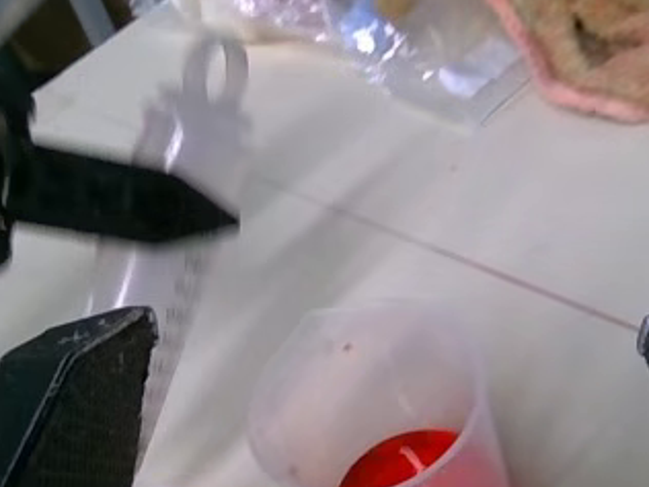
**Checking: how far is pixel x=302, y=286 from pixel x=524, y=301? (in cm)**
I get 12.1 cm.

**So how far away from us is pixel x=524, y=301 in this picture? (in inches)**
It's about 14.6 in away.

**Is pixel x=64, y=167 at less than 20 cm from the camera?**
no

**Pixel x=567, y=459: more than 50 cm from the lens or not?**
no

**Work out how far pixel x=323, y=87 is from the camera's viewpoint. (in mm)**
Its depth is about 587 mm.

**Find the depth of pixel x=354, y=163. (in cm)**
It's roughly 50.6 cm from the lens.

